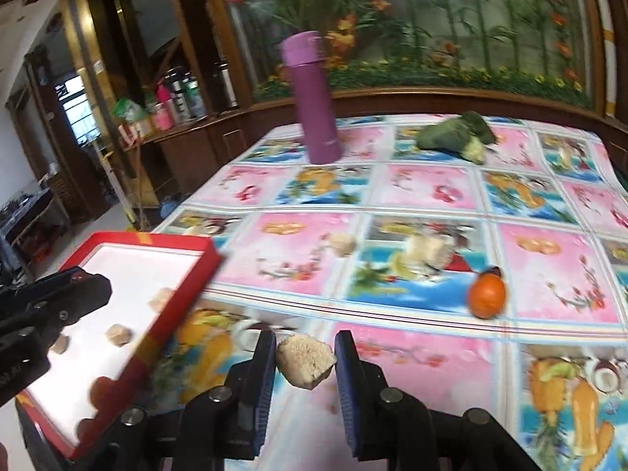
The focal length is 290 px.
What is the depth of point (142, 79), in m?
1.59
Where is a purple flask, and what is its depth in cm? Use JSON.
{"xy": [302, 55], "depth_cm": 34.2}
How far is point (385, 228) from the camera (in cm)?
29.7
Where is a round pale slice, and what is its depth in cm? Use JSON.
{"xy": [305, 360], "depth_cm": 11.2}
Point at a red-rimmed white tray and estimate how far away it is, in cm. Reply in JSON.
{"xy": [141, 263], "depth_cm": 33.1}
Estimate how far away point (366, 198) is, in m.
0.35
